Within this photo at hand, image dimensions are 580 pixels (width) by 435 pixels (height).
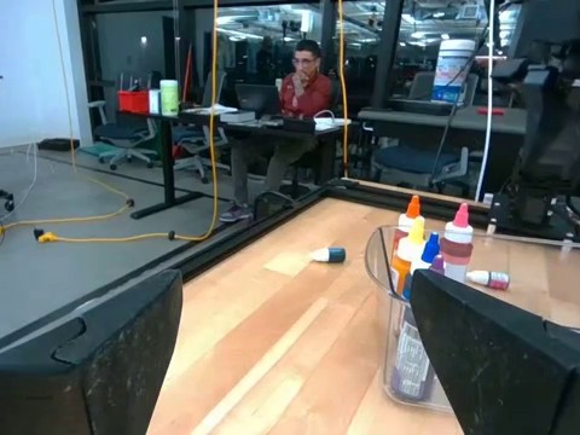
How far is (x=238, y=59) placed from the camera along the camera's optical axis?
3672 mm

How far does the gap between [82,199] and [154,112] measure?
48.62 inches

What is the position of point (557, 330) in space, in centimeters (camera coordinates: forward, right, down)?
(7.3, 4.8, 2.0)

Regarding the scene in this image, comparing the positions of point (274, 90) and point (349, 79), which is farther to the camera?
point (349, 79)

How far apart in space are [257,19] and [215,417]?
3.81 meters

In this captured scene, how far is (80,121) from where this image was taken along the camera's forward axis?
454.7cm

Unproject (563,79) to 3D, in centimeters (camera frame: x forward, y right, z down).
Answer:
(37.5, 25.1, -12.7)

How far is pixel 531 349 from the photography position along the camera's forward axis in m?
0.07

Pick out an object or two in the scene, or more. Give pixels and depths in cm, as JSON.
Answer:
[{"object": "person", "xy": [306, 83], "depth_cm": 248.4}]

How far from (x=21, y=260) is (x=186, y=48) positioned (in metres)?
2.33

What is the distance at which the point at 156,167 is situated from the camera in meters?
4.28

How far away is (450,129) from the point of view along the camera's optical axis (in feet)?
3.35

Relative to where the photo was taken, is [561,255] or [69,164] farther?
[69,164]

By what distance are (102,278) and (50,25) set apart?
138.62 inches

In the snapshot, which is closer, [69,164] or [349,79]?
[349,79]

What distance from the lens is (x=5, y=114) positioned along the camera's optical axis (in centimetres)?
397.2

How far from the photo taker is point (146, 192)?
136.98 inches

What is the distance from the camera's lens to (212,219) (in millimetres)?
3006
